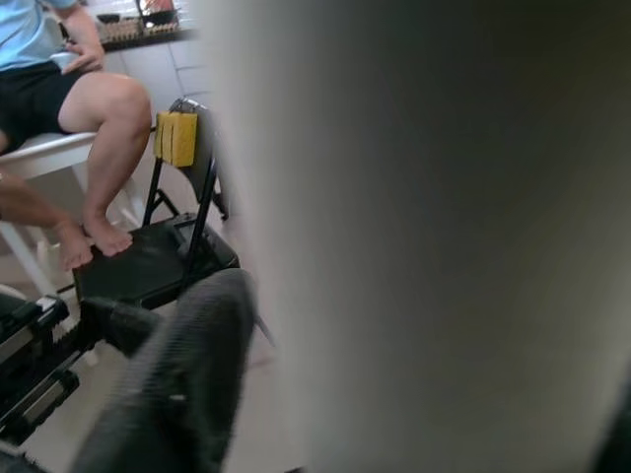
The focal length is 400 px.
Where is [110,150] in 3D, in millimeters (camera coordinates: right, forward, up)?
(-559, 1071, 227)

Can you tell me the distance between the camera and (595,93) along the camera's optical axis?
45mm

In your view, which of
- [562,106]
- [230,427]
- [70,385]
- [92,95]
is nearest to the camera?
[562,106]

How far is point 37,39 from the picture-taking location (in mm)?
1130

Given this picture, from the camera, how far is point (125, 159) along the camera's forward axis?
109.4 centimetres

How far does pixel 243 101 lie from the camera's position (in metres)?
0.06

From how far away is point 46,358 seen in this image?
0.646 feet

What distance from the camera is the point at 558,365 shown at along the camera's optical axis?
0.198 feet

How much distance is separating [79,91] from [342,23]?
1243 mm

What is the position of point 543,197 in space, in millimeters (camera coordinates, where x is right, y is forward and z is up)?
(28, 50, 5)

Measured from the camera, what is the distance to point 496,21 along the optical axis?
0.141 ft

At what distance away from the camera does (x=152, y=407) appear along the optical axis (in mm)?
62

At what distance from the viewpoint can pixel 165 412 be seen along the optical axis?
63 millimetres

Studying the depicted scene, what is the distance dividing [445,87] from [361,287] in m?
0.03

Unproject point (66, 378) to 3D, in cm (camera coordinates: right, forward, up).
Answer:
(-13.0, 20.6, -7.4)

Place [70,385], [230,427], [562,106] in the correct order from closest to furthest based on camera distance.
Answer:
[562,106] → [230,427] → [70,385]

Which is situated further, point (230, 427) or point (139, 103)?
point (139, 103)

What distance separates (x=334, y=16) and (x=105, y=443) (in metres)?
0.07

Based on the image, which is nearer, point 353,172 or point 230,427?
point 353,172

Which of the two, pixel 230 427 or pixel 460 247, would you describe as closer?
pixel 460 247

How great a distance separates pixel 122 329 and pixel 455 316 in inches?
7.94

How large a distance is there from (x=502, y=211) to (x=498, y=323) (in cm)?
1.7

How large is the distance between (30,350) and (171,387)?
170 mm
